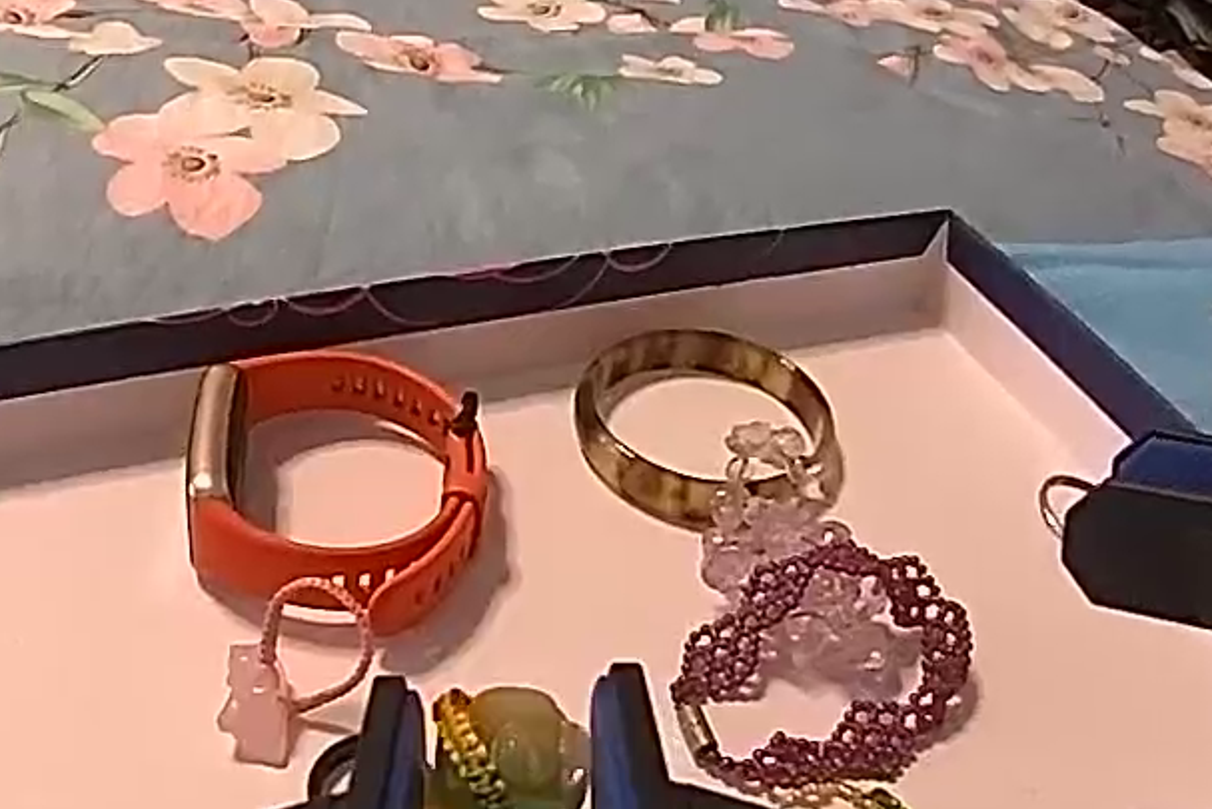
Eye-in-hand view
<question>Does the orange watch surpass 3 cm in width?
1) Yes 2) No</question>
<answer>1</answer>
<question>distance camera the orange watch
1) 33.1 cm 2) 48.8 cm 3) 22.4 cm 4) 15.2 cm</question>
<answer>3</answer>
